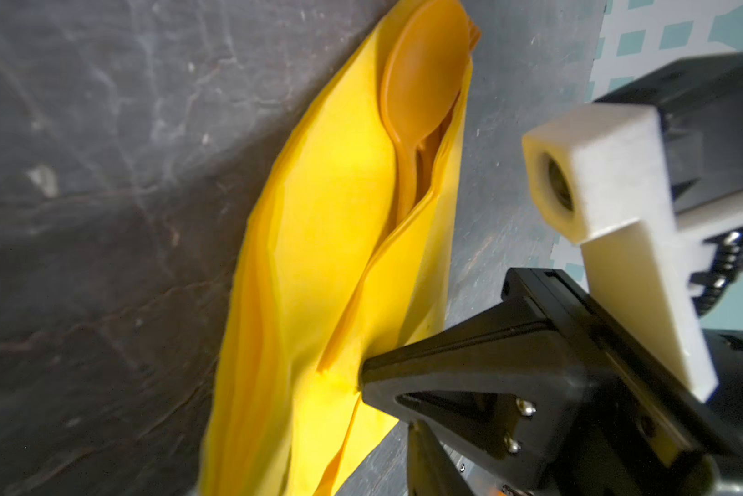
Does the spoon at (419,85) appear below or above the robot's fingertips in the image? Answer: above
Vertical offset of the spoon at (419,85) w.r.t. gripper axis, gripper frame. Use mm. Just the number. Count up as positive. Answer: +92
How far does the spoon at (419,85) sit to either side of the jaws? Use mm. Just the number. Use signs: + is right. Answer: +31
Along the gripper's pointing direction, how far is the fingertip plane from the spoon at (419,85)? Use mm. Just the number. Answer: 68
